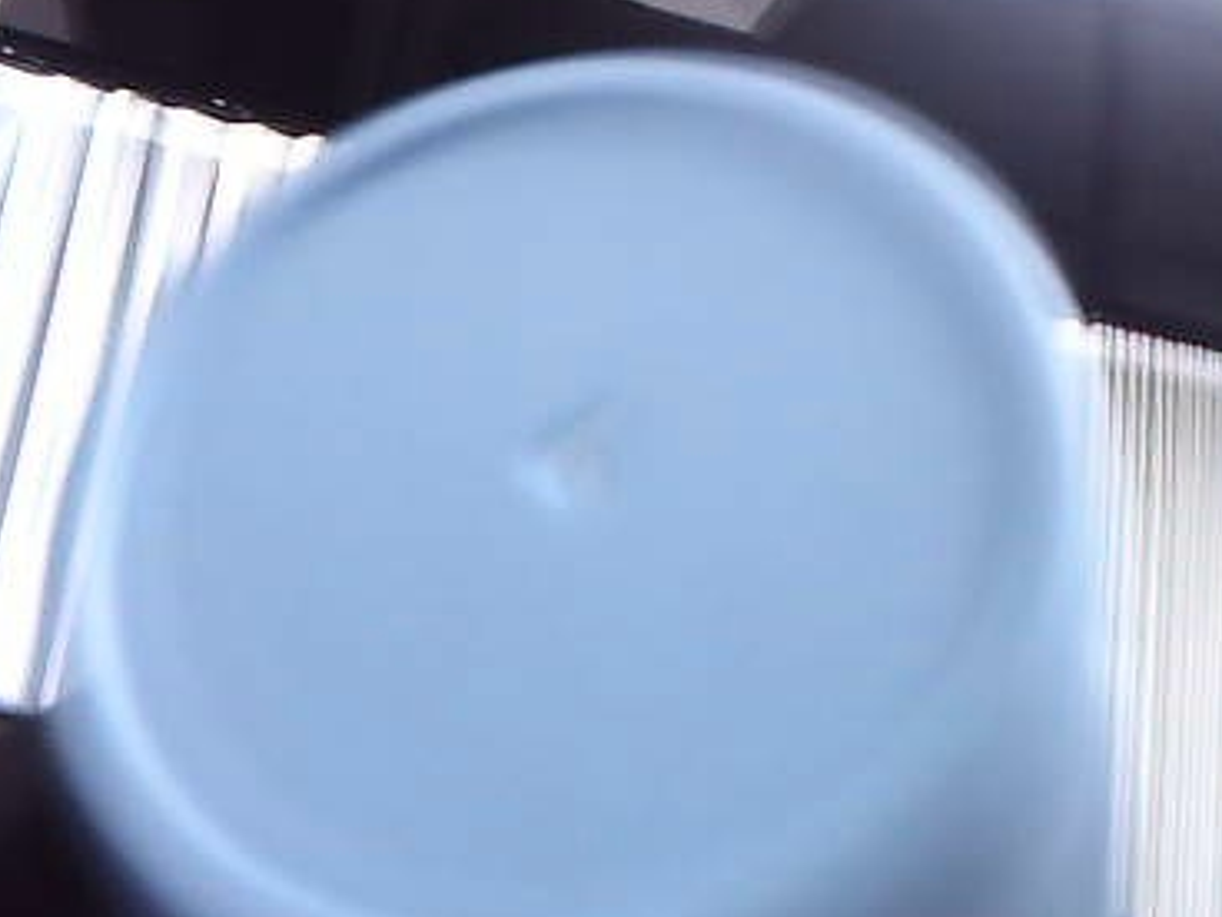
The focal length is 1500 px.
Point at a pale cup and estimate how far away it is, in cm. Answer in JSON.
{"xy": [572, 549], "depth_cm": 8.6}
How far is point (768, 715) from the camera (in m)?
0.080
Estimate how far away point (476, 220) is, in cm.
9.7
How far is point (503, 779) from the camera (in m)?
0.080
